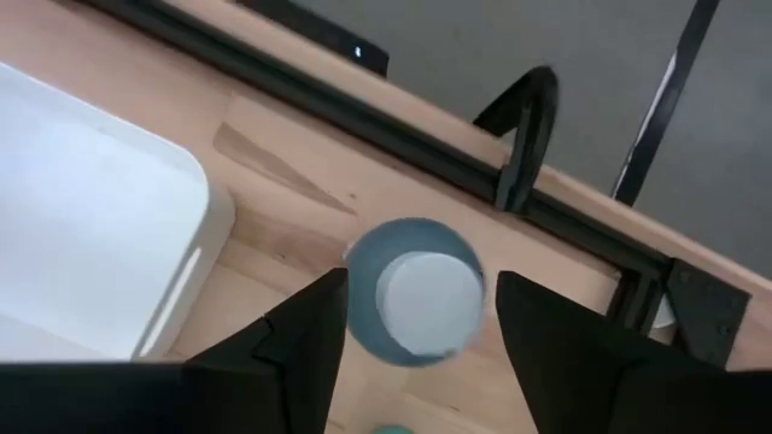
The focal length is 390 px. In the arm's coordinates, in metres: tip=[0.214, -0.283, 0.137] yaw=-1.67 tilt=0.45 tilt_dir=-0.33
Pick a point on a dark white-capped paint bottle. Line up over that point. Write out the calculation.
Dark white-capped paint bottle: at (415, 300)
Going straight down, the gripper lands at: (420, 285)
Offset right in the image ~ -0.002 m
Offset up in the image ~ -0.004 m
Image right, in the arm's axes = (cos(yaw), sin(yaw)) = (cos(-1.67), sin(-1.67)) = (-0.099, -0.995)
Image up, in the arm's axes = (-sin(yaw), cos(yaw)) = (0.995, -0.099)
Move = offset right * image right + offset up * image up = -0.002 * (-0.099, -0.995) + (-0.004) * (0.995, -0.099) = (-0.004, 0.002) m
New position = tip + move = (0.214, -0.283) + (-0.004, 0.002) = (0.210, -0.281) m
Length of the move = sqrt((-0.004)**2 + 0.002**2) = 0.004 m
Already lined up (within 0.02 m)? 0.004 < 0.02, so yes
